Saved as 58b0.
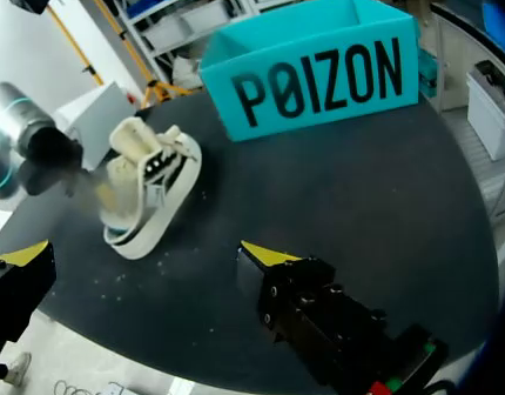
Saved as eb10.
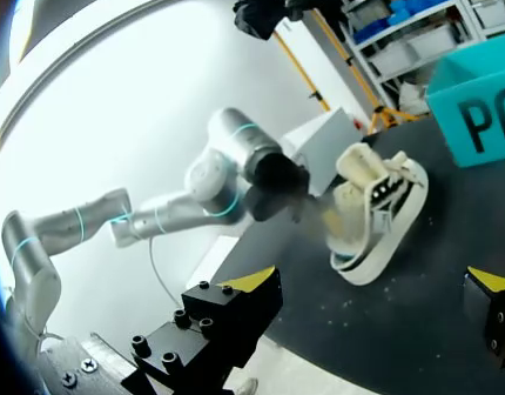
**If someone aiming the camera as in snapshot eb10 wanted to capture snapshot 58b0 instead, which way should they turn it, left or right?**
right

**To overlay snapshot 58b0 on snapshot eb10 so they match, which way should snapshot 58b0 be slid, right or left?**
right

